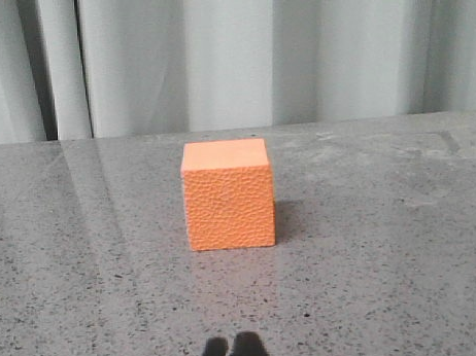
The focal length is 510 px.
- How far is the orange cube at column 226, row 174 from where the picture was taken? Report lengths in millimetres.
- I'd estimate 327 millimetres.
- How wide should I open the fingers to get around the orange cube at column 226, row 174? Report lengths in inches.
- My estimate is 2.3 inches.
